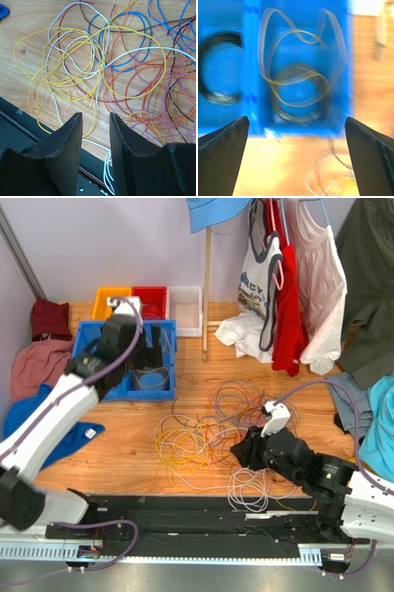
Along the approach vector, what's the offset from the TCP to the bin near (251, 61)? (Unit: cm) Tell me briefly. Roughly 12.9 cm.
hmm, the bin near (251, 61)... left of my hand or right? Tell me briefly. Hmm, left.
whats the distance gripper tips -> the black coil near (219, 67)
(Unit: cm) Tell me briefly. 28.6 cm away.
